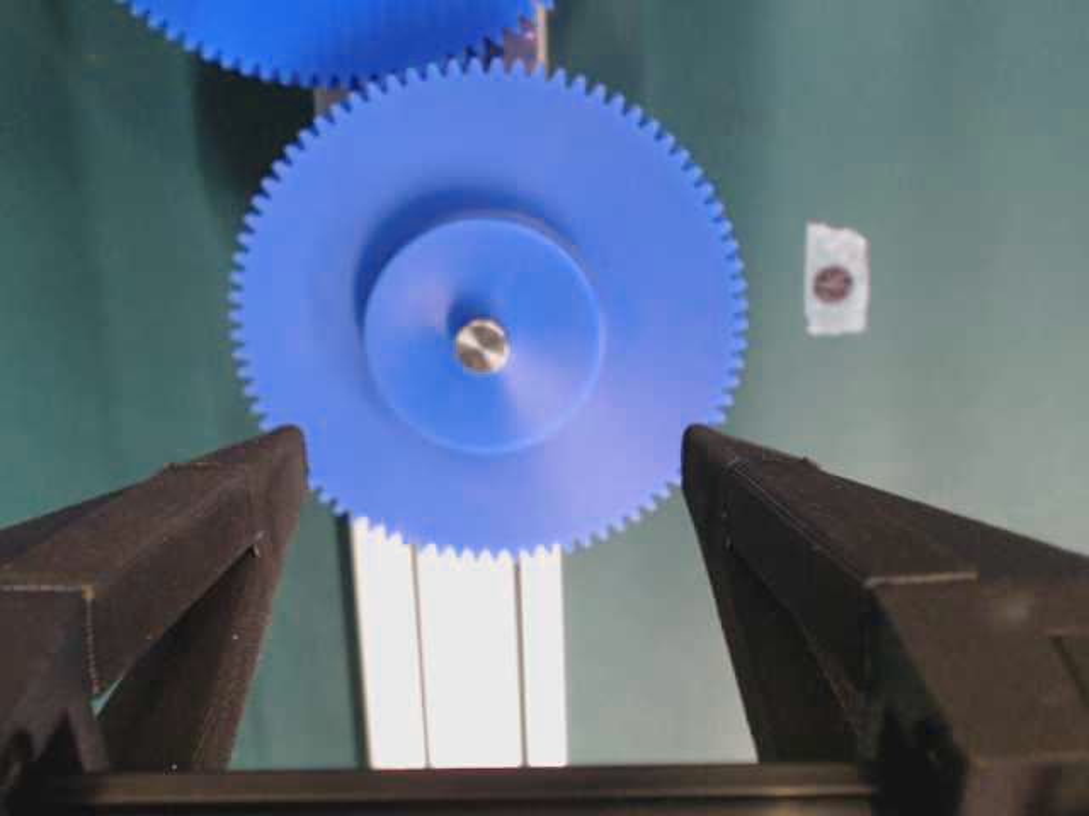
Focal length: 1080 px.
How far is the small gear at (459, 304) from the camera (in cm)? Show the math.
Real size ~ 12.4 cm
Edges: (234, 285), (743, 330)
Apparent size = sqrt((743 - 234)**2 + (330 - 285)**2) = 511 px
Distance from the camera = focal length * real size / apparent size = 1080 * 12.4 / 511 = 26.2 cm
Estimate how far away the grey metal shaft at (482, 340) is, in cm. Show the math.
Real size ~ 1.2 cm
Edges: (482, 318), (482, 371)
Apparent size = 371 - 318 = 53 px
Distance from the camera = focal length * real size / apparent size = 1080 * 1.2 / 53 = 24.5 cm
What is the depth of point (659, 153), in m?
0.25
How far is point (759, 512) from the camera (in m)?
0.13
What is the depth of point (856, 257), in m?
0.33
